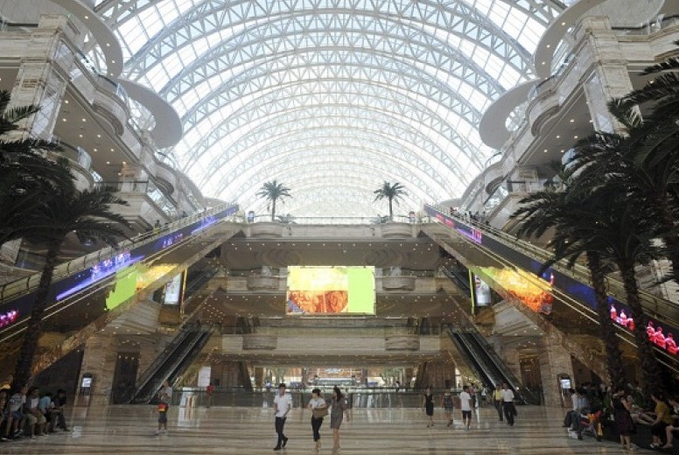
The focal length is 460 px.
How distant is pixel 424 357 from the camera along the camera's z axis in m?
43.1

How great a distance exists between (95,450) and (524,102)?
130ft

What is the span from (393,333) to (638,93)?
110 ft

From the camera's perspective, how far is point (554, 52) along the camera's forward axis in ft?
103

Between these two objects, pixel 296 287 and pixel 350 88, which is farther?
pixel 350 88

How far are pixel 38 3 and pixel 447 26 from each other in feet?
107

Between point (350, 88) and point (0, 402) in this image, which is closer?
point (0, 402)

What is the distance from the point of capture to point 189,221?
28.5m

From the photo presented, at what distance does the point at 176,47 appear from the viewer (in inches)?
1719

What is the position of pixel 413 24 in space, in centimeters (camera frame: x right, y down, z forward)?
(745, -2040, 4668)

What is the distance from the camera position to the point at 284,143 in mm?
70442

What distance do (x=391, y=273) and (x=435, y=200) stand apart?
112ft

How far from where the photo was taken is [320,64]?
54.4 m

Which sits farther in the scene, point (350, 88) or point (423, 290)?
point (350, 88)

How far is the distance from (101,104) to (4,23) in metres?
6.13

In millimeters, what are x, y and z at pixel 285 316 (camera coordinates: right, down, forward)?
(-5261, 8687, 45125)

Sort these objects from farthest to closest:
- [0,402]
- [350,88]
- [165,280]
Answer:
[350,88]
[165,280]
[0,402]

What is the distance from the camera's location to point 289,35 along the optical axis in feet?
160

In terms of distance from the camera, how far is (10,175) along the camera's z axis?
1119 cm

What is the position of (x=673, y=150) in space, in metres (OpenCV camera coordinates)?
(7.52, -1.74, 10.46)

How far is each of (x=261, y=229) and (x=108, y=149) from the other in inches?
528

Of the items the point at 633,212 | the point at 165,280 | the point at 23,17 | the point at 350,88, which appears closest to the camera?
the point at 633,212

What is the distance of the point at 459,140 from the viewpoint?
59.8 m
